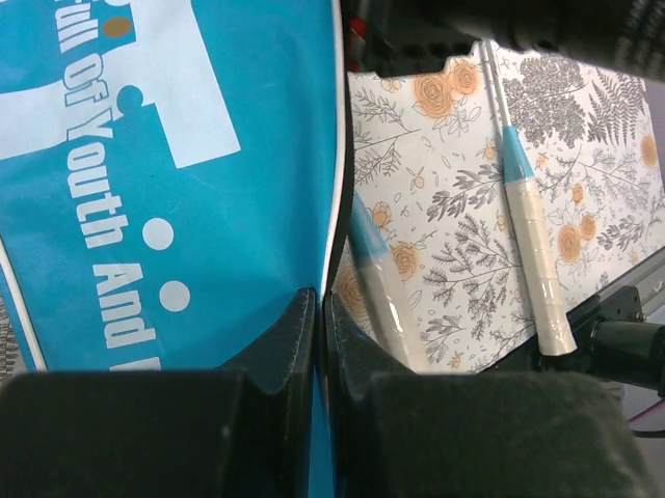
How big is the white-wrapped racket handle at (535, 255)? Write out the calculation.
Actual size ≈ 15.9 cm
Edges: (518, 181), (559, 355)
Size in pixels = sqrt((559 - 518)^2 + (355 - 181)^2) = 179 px
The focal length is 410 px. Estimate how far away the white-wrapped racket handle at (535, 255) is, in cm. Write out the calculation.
Distance from the camera = focal length * actual size / size in pixels = 410 * 15.9 / 179 = 36.4 cm
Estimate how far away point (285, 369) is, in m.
0.080
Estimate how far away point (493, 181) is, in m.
0.357
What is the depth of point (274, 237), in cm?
14.7
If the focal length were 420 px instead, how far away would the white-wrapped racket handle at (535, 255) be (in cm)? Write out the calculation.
Distance from the camera = focal length * actual size / size in pixels = 420 * 15.9 / 179 = 37.3 cm
